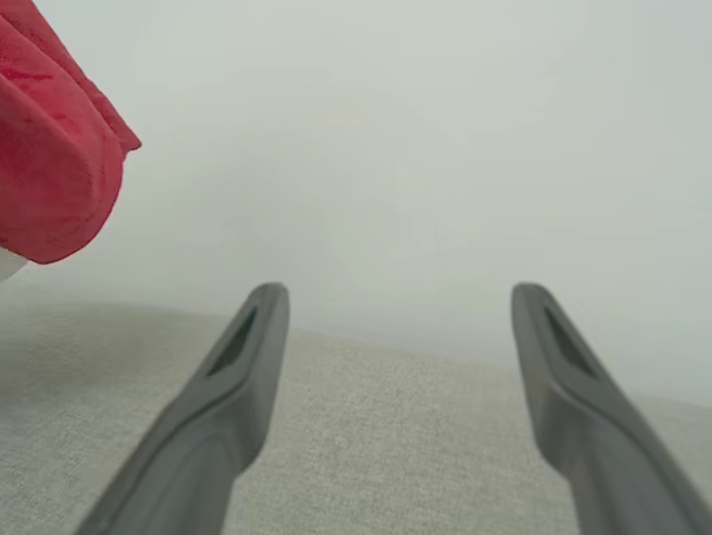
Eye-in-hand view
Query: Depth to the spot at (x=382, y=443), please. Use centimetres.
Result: about 30.3 cm
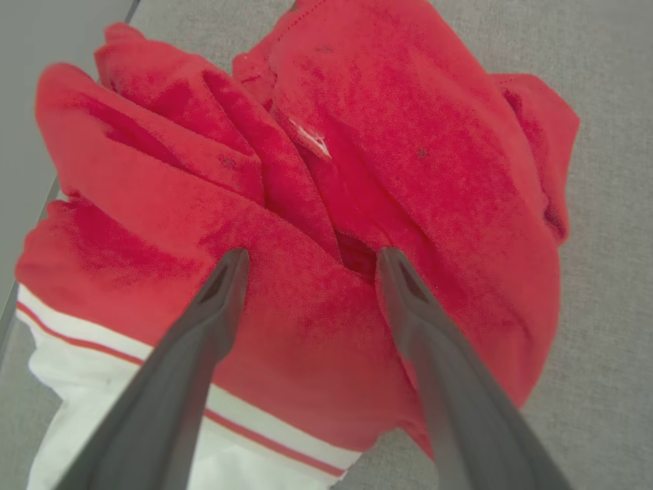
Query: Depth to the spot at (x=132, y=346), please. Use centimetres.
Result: about 12.3 cm
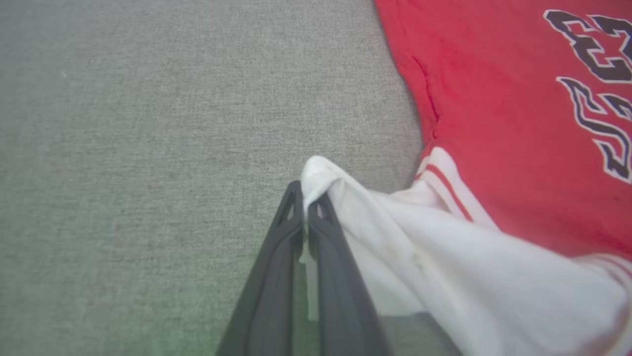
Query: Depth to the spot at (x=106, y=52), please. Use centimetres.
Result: about 14.9 cm
